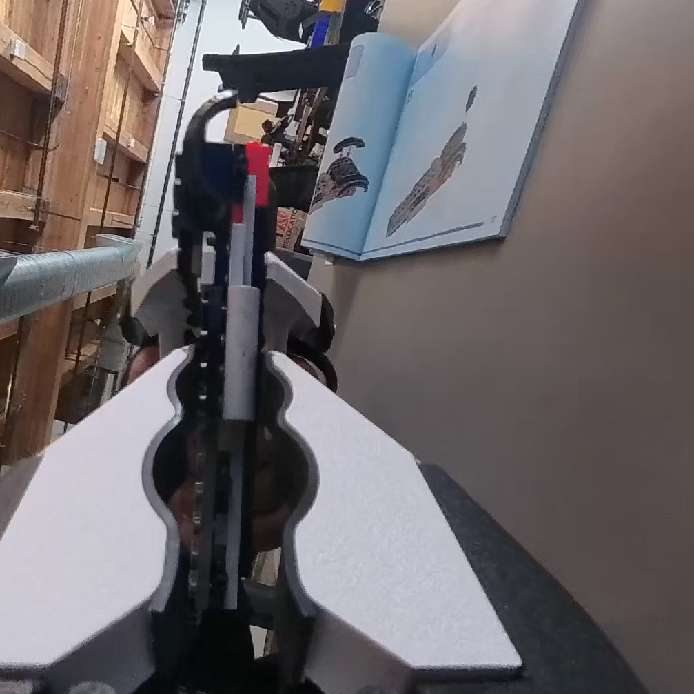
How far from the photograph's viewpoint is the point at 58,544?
0.227 ft

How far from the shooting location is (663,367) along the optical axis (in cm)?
11.1

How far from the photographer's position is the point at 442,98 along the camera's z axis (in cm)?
29.3

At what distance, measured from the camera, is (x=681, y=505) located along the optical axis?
98 millimetres

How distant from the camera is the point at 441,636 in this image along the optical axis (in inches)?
2.68

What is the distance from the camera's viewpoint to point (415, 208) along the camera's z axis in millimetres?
284

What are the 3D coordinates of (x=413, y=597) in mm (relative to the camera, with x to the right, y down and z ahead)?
(8, 33, 73)

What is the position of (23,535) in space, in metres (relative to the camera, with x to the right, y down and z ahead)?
(-0.046, 0.027, 0.069)

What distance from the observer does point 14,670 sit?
53 mm

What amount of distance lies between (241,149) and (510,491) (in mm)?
105

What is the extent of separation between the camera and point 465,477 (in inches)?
6.48

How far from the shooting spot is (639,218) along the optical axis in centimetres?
13.0

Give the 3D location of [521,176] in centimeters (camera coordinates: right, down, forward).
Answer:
(4.9, -4.9, 18.6)
